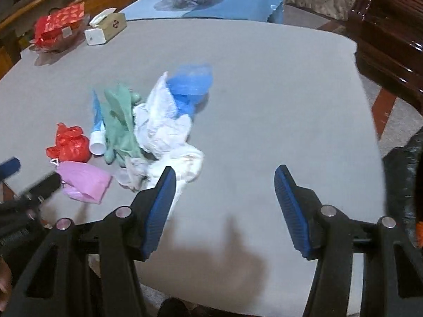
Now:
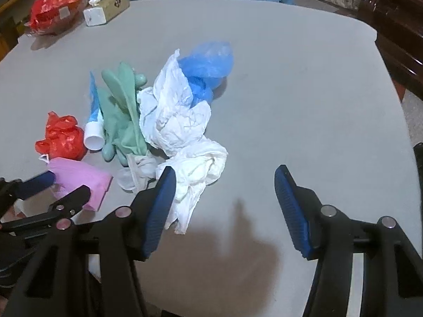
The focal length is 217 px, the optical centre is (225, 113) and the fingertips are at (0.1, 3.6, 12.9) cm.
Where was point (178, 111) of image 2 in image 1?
[165, 123]
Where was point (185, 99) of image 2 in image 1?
[170, 113]
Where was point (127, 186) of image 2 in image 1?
[124, 182]
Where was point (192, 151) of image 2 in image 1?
[175, 153]
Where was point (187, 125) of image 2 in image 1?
[172, 134]
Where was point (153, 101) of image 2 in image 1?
[145, 114]
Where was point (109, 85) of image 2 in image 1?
[110, 101]
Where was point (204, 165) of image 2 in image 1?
[183, 164]
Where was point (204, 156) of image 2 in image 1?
[184, 157]
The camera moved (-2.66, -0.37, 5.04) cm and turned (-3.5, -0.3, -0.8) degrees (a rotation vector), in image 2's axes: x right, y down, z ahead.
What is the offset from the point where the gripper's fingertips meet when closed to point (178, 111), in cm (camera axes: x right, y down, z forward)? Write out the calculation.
Same point in image 1: (165, 123)
Lens distortion: too large to triangulate
Depth ≈ 21.4 cm
Right of the camera = (x - centre x) · depth / focal length = (178 - 225) · 21.4 / 217 = -4.6 cm
Down from the camera = (y - centre y) · depth / focal length = (111 - 113) · 21.4 / 217 = -0.2 cm
Offset = (right, down, depth) - fingertips = (-4.6, -0.2, 21.4) - (0.1, 3.6, 12.9) = (-4.7, -3.8, 8.5) cm
Would the fingertips close on that exact spot? no
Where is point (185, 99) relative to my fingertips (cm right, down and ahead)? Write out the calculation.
Same point in image 1: (170, 113)
Lens distortion: small
With the camera's turn undone = (170, 113) rotated by (3.5, 0.3, 0.8) degrees = (171, 99)
Parallax in x = 171 - 185 = -14 px
Pixels from centre = 171 - 225 = -54 px
Depth = (focal length · move right - pixels from centre · move ahead) / parallax = (217 · (-2.66) - (-54) · 5.04) / (-14) = (-577.22 - (-272.16)) / (-14) = -305.06 / (-14) = 21.8 cm
Right of the camera = (x - centre x) · depth / focal length = (185 - 225) · 21.8 / 217 = -4.0 cm
Down from the camera = (y - centre y) · depth / focal length = (99 - 113) · 21.8 / 217 = -1.4 cm
Offset = (right, down, depth) - fingertips = (-4.0, -1.4, 21.8) - (0.1, 3.6, 12.9) = (-4.1, -5.0, 8.9) cm
Would the fingertips close on that exact spot? no
